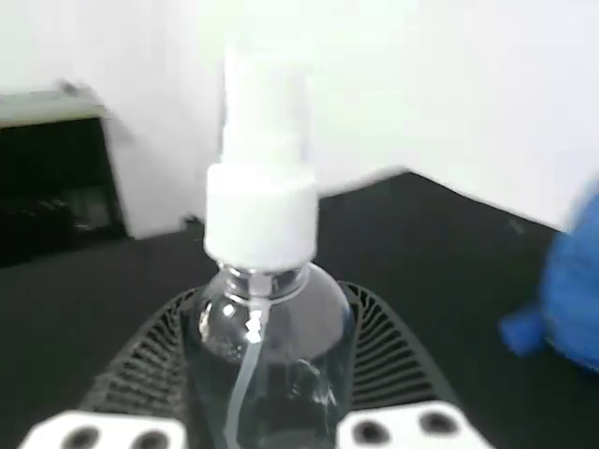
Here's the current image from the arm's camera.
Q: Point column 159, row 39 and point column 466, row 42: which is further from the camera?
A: point column 159, row 39
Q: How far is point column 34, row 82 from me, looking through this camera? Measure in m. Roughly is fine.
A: 1.3 metres
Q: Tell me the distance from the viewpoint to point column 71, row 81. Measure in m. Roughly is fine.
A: 1.3 metres
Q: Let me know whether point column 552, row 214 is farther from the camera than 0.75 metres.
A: nope
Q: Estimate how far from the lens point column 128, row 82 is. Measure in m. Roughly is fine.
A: 1.3 metres
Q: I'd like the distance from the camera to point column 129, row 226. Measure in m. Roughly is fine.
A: 1.6 metres
